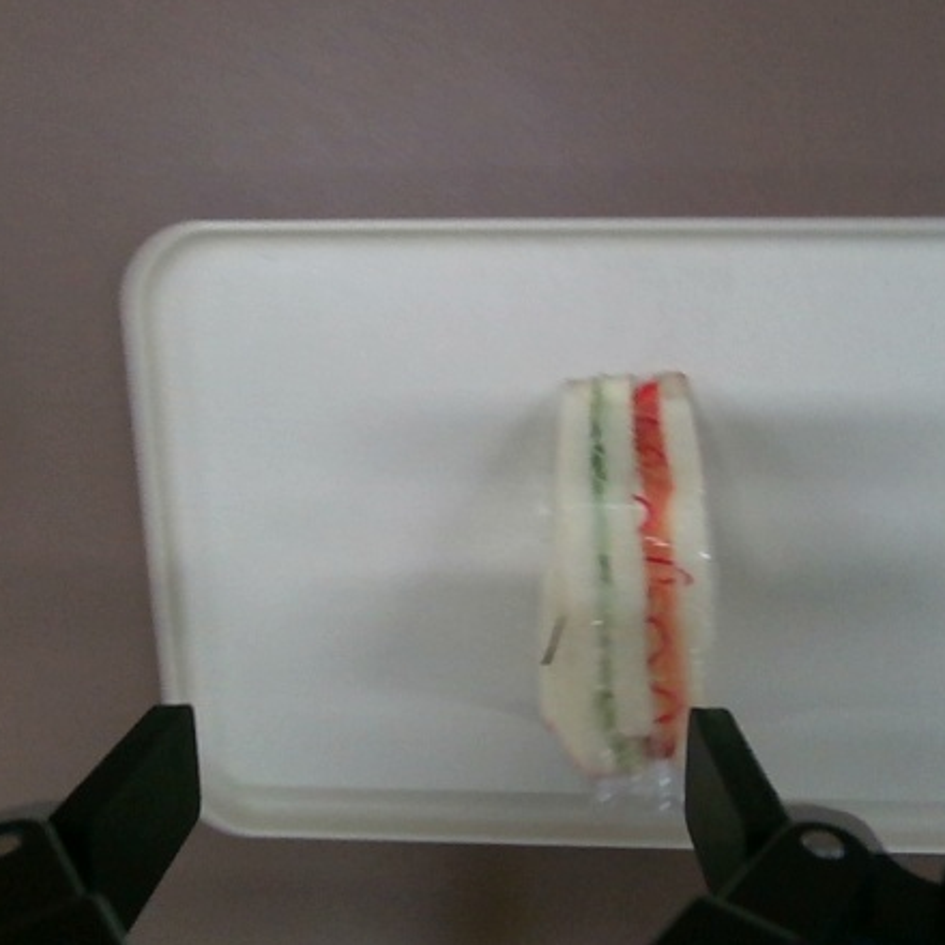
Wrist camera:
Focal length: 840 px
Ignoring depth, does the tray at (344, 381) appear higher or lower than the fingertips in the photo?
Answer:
higher
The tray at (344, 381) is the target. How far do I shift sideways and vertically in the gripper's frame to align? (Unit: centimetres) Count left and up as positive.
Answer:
[+5.3, +5.1]
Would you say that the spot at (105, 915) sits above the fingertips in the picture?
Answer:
no
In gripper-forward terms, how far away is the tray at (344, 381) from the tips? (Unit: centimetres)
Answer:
18.3
